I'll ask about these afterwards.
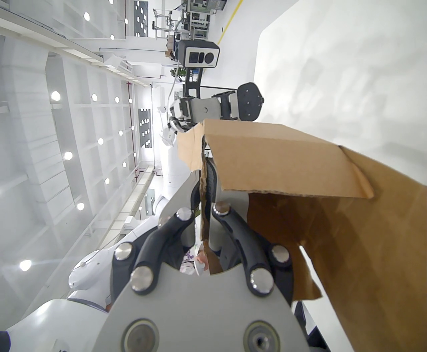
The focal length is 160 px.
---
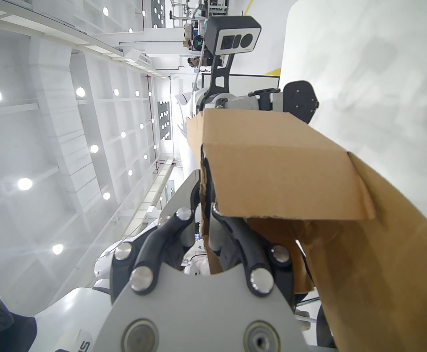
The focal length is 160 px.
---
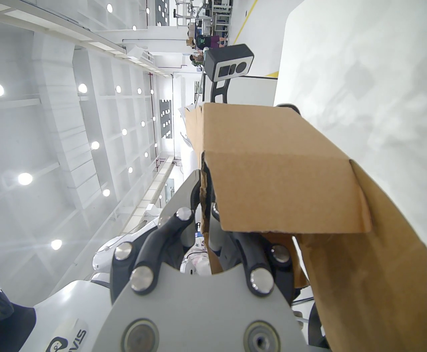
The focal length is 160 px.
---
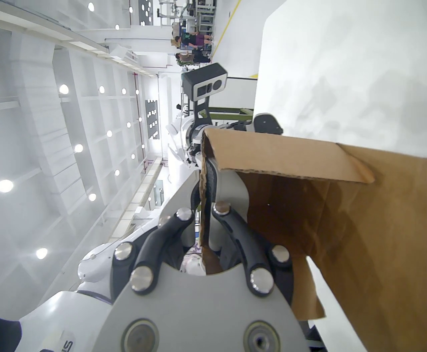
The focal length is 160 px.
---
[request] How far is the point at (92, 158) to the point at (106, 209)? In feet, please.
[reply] Straight line: 5.9 ft.
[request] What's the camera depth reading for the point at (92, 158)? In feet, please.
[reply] Roughly 16.0 ft from the viewpoint.
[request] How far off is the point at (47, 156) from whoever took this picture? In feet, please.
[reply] The camera is 11.9 ft from the point at (47, 156).
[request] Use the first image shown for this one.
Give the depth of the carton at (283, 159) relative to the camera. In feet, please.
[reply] 0.3 ft, roughly.
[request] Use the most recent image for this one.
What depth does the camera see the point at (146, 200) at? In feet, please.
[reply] Around 21.2 ft.
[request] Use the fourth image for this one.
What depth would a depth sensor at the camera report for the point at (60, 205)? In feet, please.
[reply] Looks like 13.1 ft.
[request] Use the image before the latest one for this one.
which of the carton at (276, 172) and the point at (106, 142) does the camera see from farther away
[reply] The point at (106, 142) is more distant.
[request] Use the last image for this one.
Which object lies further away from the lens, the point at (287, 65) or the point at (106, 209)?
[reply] The point at (106, 209) is the more distant one.
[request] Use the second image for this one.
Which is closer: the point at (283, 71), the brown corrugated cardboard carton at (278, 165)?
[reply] The brown corrugated cardboard carton at (278, 165).
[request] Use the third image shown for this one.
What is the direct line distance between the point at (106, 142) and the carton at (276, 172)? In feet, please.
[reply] Roughly 19.8 ft in a straight line.
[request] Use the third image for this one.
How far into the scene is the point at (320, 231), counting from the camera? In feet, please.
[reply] It's about 0.2 ft away.
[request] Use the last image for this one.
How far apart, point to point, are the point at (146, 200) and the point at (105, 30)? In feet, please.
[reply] Estimated: 19.4 ft.
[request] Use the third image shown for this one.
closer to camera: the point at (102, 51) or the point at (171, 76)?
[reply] the point at (102, 51)
